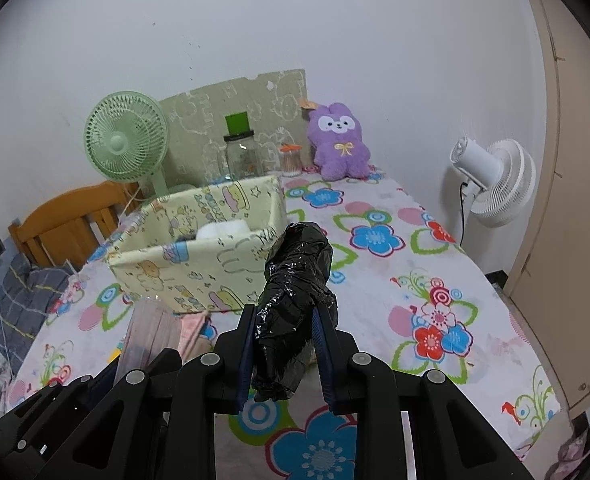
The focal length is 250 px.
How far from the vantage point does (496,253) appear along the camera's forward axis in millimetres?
946

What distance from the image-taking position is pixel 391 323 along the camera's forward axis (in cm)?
22.3

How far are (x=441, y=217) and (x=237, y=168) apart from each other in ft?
2.401

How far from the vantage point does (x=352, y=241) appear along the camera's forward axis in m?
0.348

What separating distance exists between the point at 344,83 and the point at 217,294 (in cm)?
61.9

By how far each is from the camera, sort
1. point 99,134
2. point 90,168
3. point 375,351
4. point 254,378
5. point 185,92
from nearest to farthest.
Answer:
point 254,378
point 375,351
point 99,134
point 185,92
point 90,168

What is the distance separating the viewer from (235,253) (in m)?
0.214

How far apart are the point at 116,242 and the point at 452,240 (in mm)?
454

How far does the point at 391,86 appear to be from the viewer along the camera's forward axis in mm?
569

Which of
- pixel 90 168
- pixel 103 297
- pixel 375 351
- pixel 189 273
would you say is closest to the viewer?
pixel 375 351

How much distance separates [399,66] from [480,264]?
981 millimetres

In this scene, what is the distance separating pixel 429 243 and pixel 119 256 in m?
0.391

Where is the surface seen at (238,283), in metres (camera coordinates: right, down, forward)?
(-0.055, 0.042, 0.235)

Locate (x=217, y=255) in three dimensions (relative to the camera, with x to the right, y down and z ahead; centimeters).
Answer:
(-6.9, 1.3, 21.4)

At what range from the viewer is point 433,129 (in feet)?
2.089

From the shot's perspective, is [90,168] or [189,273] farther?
[90,168]

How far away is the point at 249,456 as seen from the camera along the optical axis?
13.0 cm

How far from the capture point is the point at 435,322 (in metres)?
0.213

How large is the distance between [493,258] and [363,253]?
112.9 centimetres

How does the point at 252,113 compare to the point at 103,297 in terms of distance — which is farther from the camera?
the point at 252,113

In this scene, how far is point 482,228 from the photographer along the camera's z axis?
2.798 ft

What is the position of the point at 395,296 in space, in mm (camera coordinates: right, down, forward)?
(111, 61, 252)

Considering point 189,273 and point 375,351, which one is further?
point 189,273
